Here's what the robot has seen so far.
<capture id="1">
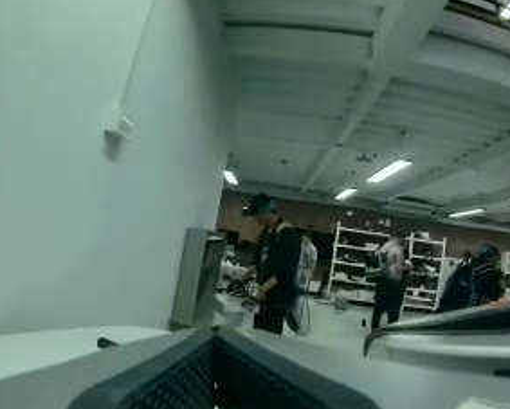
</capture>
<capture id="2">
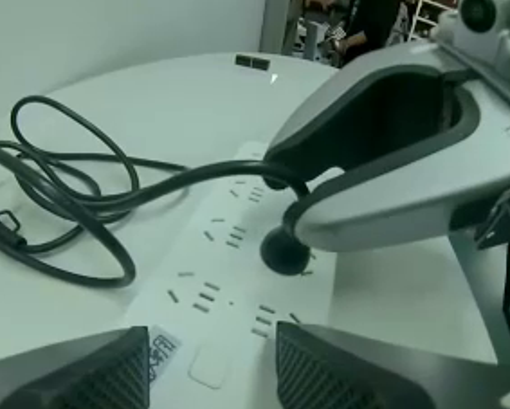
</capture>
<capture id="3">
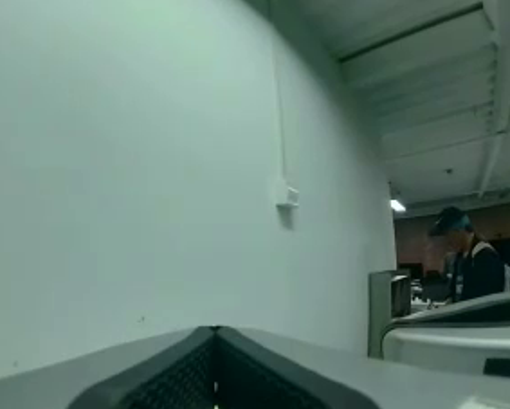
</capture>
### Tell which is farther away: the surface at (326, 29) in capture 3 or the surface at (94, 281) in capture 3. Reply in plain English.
The surface at (326, 29) in capture 3 is the farther one.

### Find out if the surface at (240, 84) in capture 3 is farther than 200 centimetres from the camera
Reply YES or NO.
NO

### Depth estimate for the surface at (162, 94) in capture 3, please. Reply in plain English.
Close to 61 centimetres.

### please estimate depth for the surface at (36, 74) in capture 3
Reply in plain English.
Roughly 37 centimetres.

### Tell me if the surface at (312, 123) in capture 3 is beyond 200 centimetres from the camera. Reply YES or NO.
NO

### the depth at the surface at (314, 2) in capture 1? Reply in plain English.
I'd say 155 centimetres.

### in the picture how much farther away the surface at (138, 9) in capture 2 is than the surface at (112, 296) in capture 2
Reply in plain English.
About 30 centimetres further away.

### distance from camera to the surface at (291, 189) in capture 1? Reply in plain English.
That's 428 centimetres.

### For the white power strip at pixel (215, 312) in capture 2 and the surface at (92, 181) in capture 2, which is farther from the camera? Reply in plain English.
Probably the surface at (92, 181) in capture 2.

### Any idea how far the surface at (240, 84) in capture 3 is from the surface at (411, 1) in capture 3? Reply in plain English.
145 centimetres

